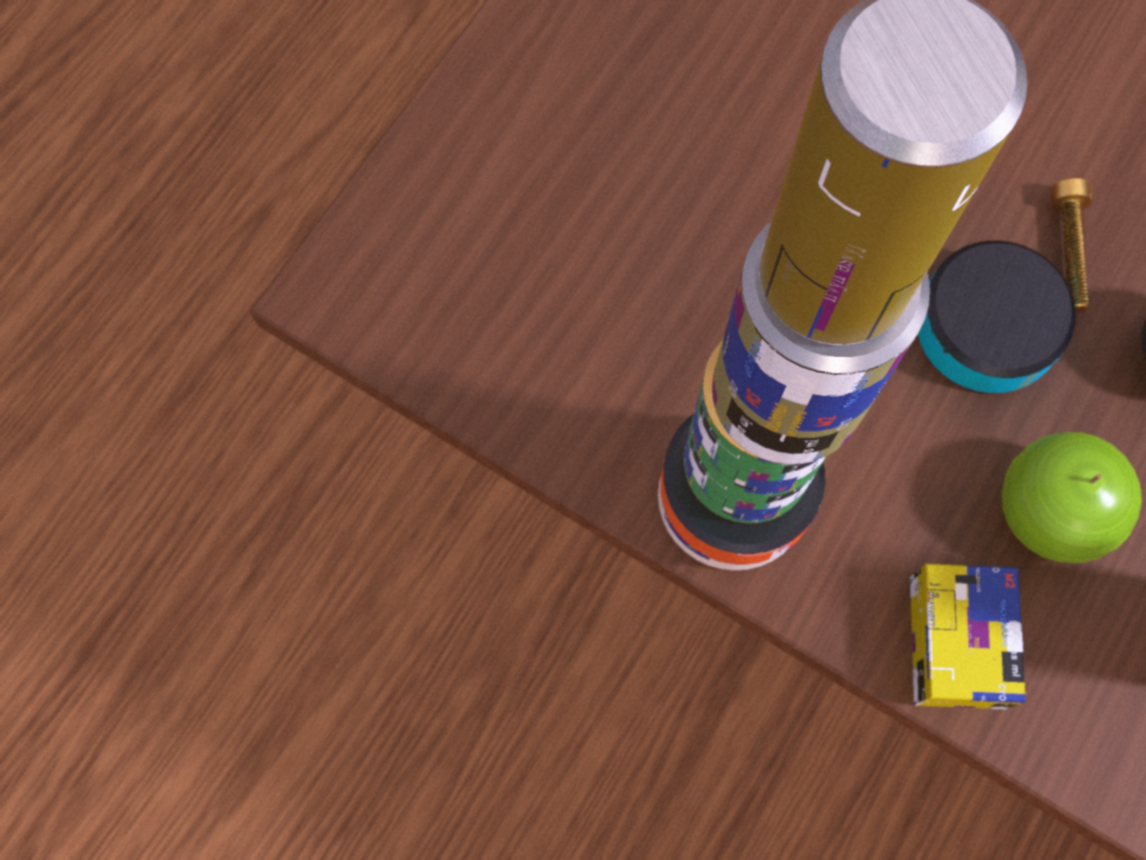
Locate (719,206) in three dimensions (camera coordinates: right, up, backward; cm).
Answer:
(9.0, 13.6, -83.2)

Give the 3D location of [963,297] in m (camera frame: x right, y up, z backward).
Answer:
(0.222, 0.075, -0.775)

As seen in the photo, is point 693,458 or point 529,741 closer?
point 693,458

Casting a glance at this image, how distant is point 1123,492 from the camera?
2.338 feet

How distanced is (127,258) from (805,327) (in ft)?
4.18

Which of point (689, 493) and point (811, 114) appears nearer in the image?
point (811, 114)

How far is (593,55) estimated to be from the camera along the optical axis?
864mm

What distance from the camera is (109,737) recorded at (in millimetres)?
1409

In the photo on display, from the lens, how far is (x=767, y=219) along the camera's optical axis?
829 mm

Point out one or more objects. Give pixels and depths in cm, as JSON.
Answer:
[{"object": "box", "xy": [966, 636], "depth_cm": 71.5}]

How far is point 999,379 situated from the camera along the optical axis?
2.522ft

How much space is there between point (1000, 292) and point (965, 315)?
0.083 ft

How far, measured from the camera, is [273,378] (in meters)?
1.53

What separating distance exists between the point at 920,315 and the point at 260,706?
3.592 feet

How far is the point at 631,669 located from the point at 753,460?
86.8 cm

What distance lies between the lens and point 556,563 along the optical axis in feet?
4.80

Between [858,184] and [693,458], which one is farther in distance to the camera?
[693,458]

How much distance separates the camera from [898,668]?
29.41 inches
